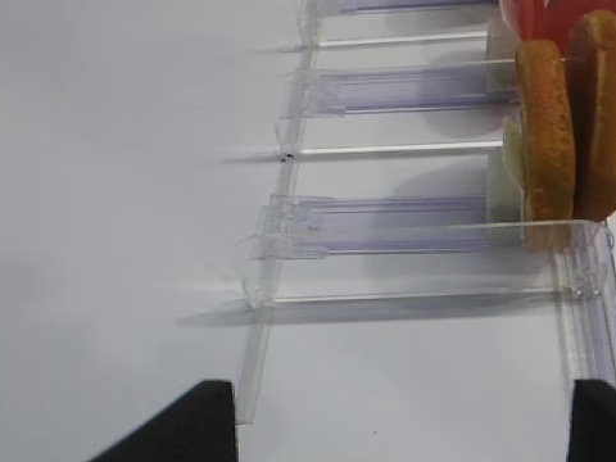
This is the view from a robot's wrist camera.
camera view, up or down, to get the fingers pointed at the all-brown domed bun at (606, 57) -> up
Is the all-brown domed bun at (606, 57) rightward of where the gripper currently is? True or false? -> true
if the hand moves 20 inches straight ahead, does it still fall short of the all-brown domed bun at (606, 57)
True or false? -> false
